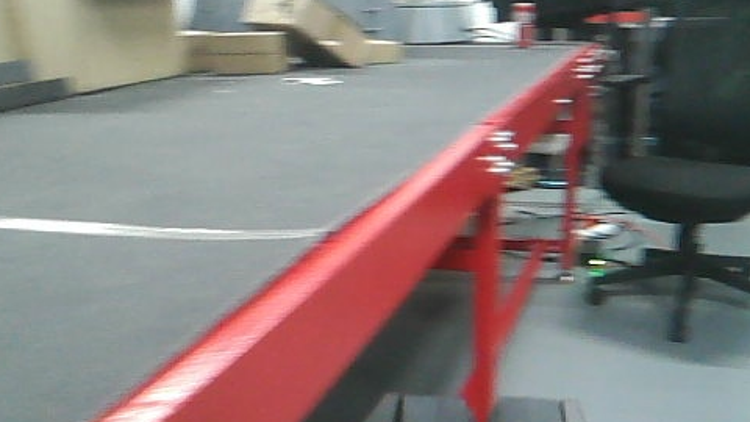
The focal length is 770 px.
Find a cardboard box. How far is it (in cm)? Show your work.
Position in the image: (322, 36)
Opposite edges: (292, 51), (324, 1)
Apparent span = √((324 - 292)² + (51 - 1)²) = 59 px
Physical span ≈ 17.7 cm
Depth = focal length · physical span / apparent span = 770 · 17.7 / 59 = 231.0 cm
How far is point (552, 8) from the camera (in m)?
2.855
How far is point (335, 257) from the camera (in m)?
0.650
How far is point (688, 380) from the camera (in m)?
2.092
